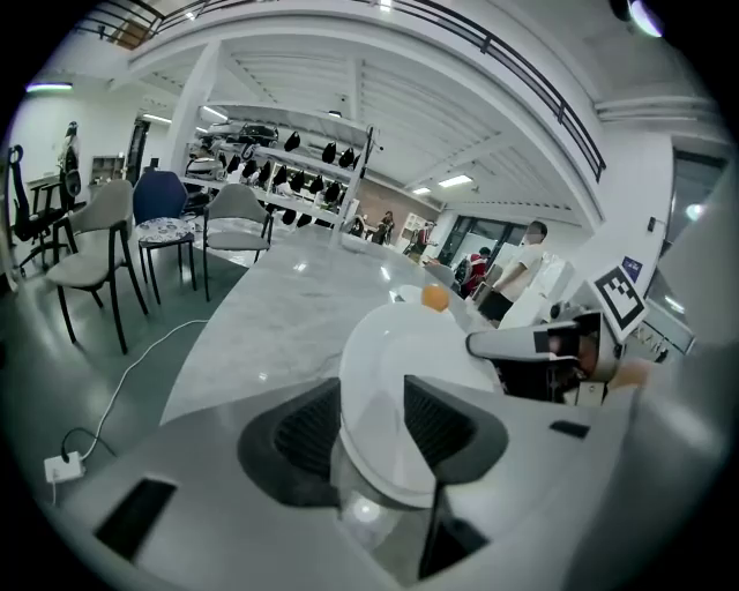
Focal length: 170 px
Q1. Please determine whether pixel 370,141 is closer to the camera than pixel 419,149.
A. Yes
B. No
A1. A

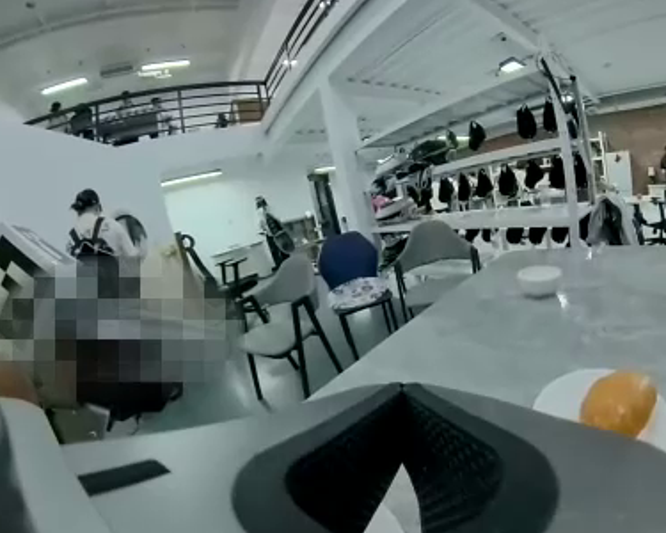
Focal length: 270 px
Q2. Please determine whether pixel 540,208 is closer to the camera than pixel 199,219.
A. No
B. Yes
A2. B

